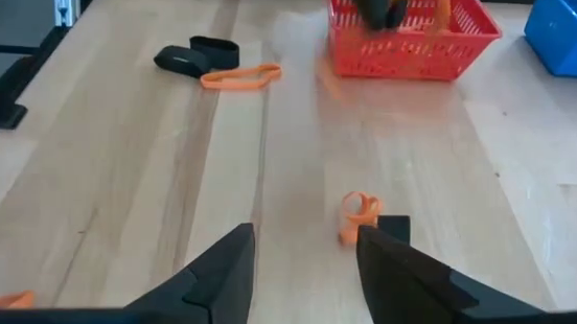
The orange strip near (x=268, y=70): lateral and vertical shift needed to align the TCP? To center the orange strip near (x=268, y=70) on the tool axis, the gripper moves 1.9 cm left and 4.0 cm up.
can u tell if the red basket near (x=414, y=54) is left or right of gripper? For alignment with the red basket near (x=414, y=54), the direction of travel is right.
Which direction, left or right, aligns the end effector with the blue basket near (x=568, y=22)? Horizontally, the blue basket near (x=568, y=22) is offset from the gripper to the right.
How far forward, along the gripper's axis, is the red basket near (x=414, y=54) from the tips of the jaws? The red basket near (x=414, y=54) lies ahead of the gripper tips, along the gripper axis, by 24.0 cm.
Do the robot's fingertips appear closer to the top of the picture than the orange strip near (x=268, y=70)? No.
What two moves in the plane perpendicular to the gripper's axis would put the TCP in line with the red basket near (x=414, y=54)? Aligning the claw with the red basket near (x=414, y=54) in the gripper's own frame takes 11.8 cm right and 5.5 cm up.
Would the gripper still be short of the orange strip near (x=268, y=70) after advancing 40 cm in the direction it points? no
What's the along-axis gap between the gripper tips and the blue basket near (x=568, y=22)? Along the gripper's pointing direction, the blue basket near (x=568, y=22) lies ahead of the fingertips by 26.7 cm.
